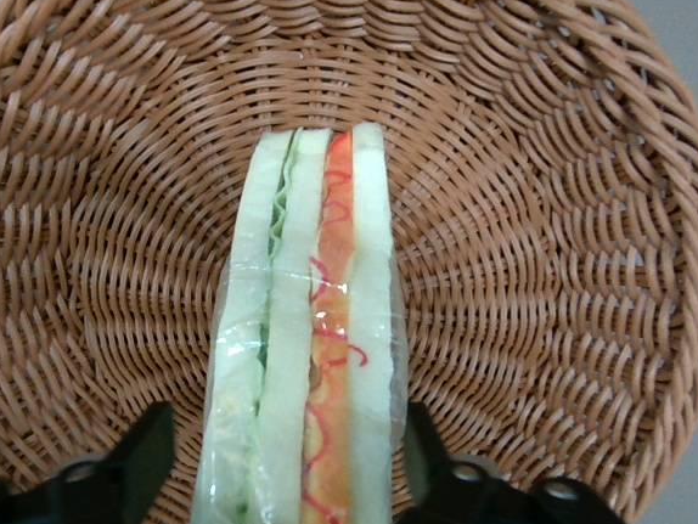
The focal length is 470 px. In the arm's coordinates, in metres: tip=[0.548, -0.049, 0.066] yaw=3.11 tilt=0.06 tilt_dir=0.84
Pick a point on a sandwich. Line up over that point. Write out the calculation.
Sandwich: at (305, 371)
Where the gripper would land: (291, 417)
Error right in the image ≈ 0.008 m
Error up in the image ≈ 0.031 m
Image right, in the arm's axes = (cos(yaw), sin(yaw)) = (cos(3.11), sin(3.11)) = (-1.000, 0.032)
Image up, in the arm's axes = (-sin(yaw), cos(yaw)) = (-0.032, -1.000)
Move = error right * image right + error up * image up = 0.008 * (-1.000, 0.032) + 0.031 * (-0.032, -1.000) = (-0.009, -0.031) m
Target = tip + move = (0.548, -0.049) + (-0.009, -0.031) = (0.539, -0.080) m
Length of the move = sqrt((-0.009)^2 + (-0.031)^2) = 0.032 m
Already lined up (within 0.02 m)? 0.032 >= 0.02, so no
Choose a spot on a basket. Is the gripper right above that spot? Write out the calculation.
Basket: at (82, 212)
Where the gripper would land: (291, 417)
Error right in the image ≈ -0.096 m
Error up in the image ≈ 0.066 m
Image right, in the arm's axes = (cos(yaw), sin(yaw)) = (cos(3.11), sin(3.11)) = (-1.000, 0.032)
Image up, in the arm's axes = (-sin(yaw), cos(yaw)) = (-0.032, -1.000)
Move = error right * image right + error up * image up = -0.096 * (-1.000, 0.032) + 0.066 * (-0.032, -1.000) = (0.094, -0.069) m
Target = tip + move = (0.548, -0.049) + (0.094, -0.069) = (0.642, -0.118) m
Length of the move = sqrt(0.094^2 + (-0.069)^2) = 0.117 m
Lined up (within 0.02 m)? 0.117 >= 0.02, so no
